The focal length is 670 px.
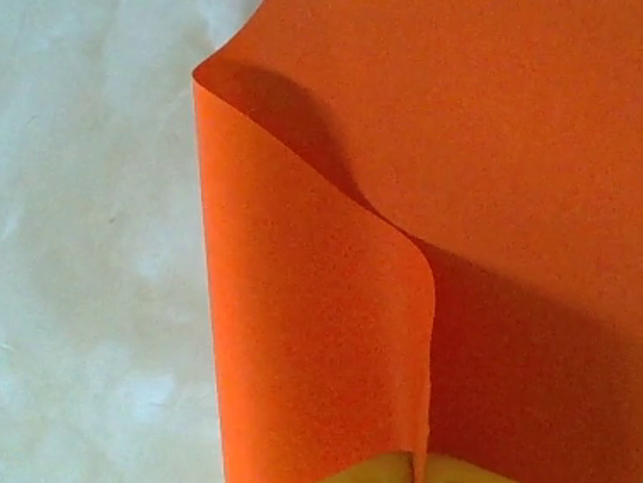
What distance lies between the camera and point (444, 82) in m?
0.10

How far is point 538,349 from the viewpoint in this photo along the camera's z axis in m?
0.09

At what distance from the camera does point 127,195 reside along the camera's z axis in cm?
13.8

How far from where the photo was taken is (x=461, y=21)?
3.98 inches

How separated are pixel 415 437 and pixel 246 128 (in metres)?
0.06

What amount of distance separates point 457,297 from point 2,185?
0.371ft

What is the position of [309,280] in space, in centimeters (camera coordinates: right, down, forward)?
(-0.2, 0.6, 10.6)

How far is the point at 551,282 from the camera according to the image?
8.8cm

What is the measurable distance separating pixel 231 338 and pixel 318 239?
0.02 meters

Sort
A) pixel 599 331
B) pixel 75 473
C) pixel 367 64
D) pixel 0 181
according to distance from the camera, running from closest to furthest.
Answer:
pixel 599 331 → pixel 367 64 → pixel 75 473 → pixel 0 181

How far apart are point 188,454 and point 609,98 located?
0.295 feet

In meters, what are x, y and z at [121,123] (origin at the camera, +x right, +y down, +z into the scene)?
(-0.040, -0.024, 0.141)

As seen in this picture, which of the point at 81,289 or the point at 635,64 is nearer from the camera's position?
the point at 635,64

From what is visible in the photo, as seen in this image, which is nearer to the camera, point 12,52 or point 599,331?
point 599,331

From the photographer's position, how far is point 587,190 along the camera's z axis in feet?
0.28

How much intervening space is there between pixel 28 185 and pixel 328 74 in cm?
7.8

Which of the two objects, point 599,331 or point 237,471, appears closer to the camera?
point 599,331

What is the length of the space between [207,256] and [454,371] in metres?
0.05

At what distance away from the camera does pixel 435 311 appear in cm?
9.6

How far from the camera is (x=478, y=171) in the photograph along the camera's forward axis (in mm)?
96

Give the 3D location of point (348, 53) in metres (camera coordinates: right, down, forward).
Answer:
(0.005, -0.031, 0.112)

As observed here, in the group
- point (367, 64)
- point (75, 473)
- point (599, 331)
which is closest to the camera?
point (599, 331)

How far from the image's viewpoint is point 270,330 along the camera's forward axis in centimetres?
10.9
